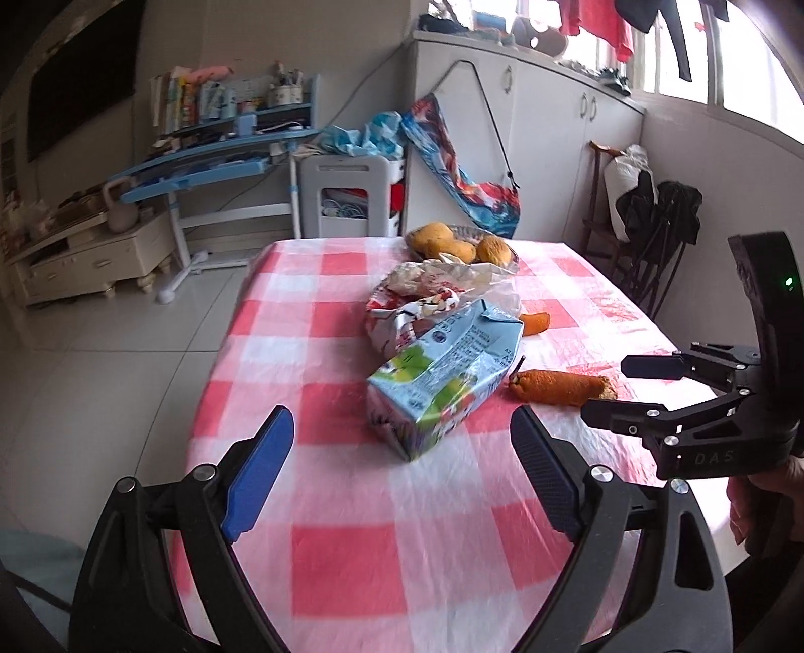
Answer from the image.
Can you estimate how wide the crushed blue milk carton at (431, 386) actually is (m)?
Around 0.061 m.
Checking: how far is the crushed blue milk carton at (431, 386) from my camera right now (m)?
Around 0.183 m.
